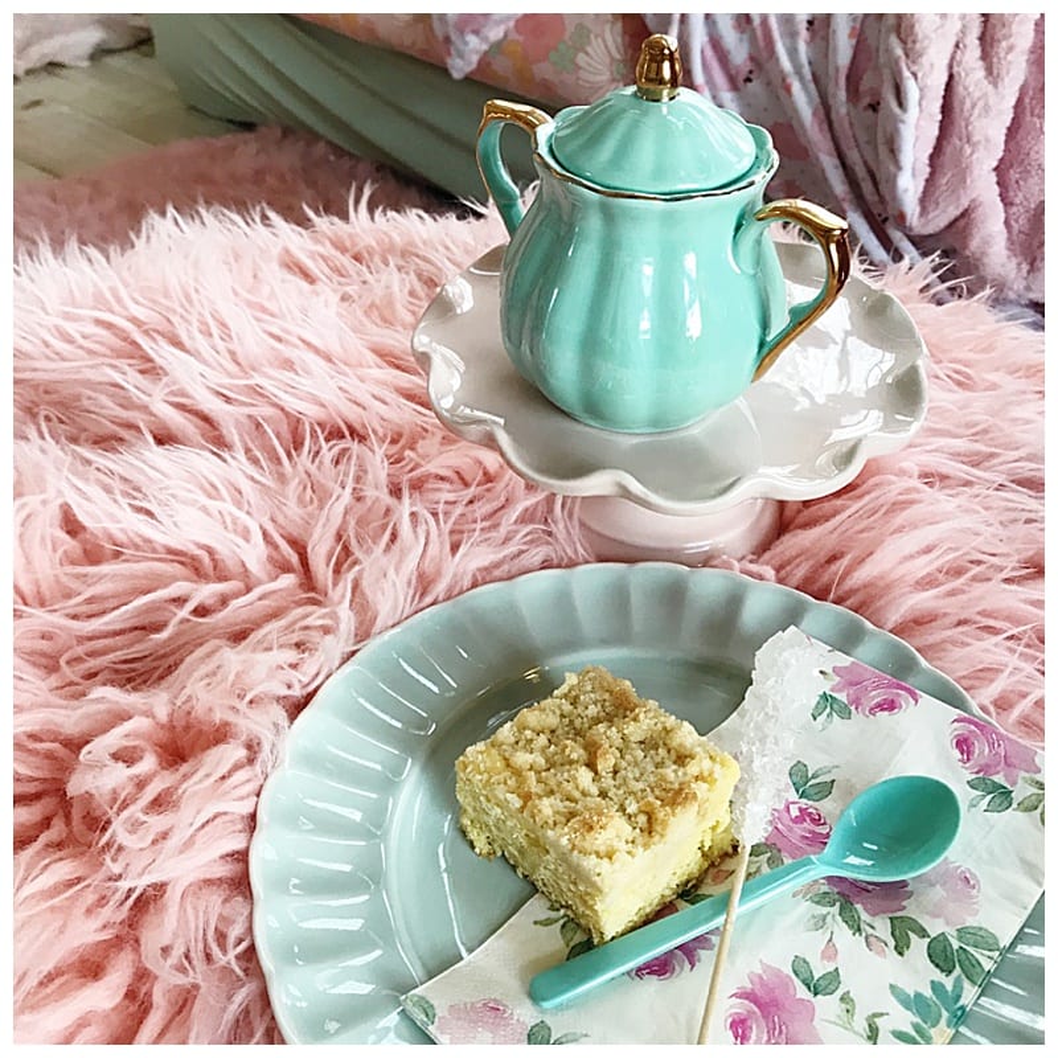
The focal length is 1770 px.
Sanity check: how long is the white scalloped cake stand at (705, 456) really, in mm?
175

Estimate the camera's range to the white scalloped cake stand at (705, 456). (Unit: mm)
622

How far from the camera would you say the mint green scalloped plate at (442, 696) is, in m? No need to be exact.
0.62

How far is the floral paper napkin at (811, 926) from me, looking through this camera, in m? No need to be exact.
0.55

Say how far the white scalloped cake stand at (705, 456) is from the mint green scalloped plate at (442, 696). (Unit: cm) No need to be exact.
13

